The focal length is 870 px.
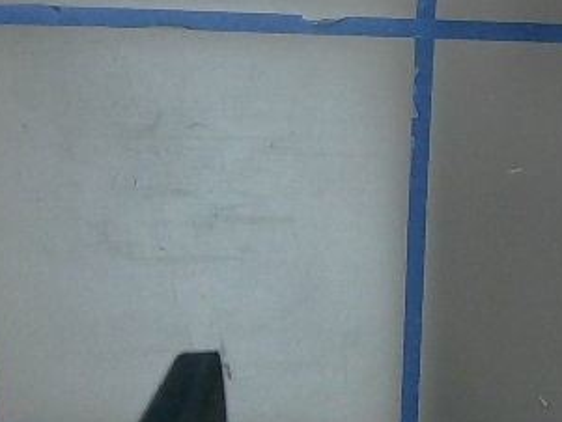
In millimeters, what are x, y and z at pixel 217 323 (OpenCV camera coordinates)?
(-34, 62, 496)

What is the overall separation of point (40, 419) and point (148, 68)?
0.211 meters

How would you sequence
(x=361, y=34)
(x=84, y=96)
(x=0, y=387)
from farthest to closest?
(x=0, y=387), (x=84, y=96), (x=361, y=34)

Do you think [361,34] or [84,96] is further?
[84,96]

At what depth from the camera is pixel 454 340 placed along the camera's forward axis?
47.9 centimetres

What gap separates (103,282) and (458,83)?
8.67 inches

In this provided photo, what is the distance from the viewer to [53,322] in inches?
20.05

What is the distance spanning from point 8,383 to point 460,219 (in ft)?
0.880

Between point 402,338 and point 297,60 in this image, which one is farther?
point 402,338

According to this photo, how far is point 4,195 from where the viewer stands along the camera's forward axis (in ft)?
1.615

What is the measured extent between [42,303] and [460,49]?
0.870 feet

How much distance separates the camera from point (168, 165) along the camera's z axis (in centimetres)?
47.4

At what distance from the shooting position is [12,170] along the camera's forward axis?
1.600ft

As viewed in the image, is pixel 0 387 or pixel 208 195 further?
pixel 0 387

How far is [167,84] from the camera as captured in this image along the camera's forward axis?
1.518 feet

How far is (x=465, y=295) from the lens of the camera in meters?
0.471

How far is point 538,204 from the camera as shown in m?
0.451

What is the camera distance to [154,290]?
49.6cm

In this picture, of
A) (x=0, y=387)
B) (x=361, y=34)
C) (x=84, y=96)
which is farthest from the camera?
(x=0, y=387)

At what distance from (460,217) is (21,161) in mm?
233

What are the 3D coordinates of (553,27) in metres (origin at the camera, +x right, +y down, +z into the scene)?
(0.137, -0.093, 0.424)

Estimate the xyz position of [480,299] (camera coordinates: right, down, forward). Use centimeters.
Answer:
(10.8, 4.9, 47.0)

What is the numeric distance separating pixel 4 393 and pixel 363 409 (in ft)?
0.657
